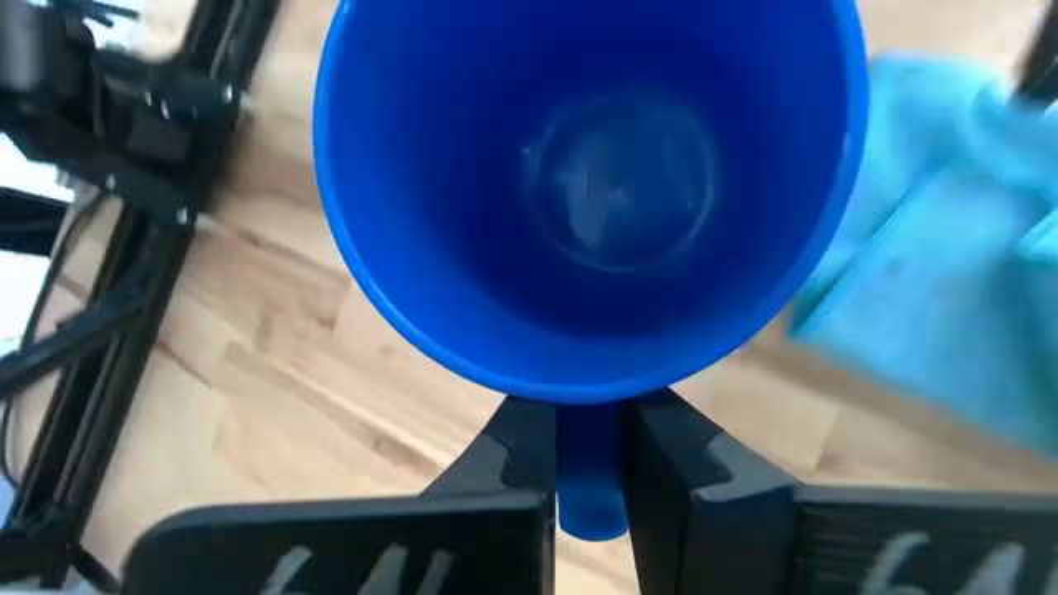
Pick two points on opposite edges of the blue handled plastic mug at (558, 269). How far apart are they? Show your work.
Actual size: about 6.7 cm
Edges: (351, 269), (810, 269)
Size in the image = 810 - 351 = 459 px
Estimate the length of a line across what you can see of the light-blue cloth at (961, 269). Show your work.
Actual size: about 14.2 cm
Edges: (921, 393), (1017, 102)
Size in the image = sqrt((1017 - 921)^2 + (393 - 102)^2) = 306 px
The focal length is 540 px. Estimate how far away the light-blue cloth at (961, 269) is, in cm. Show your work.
Distance = focal length * actual size / size in the image = 540 * 14.2 / 306 = 25.1 cm
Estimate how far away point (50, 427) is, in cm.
47.2
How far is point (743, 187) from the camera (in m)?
0.121
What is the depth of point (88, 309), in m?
0.427
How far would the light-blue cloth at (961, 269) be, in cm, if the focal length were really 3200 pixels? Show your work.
Distance = focal length * actual size / size in the image = 3200 * 14.2 / 306 = 148.5 cm
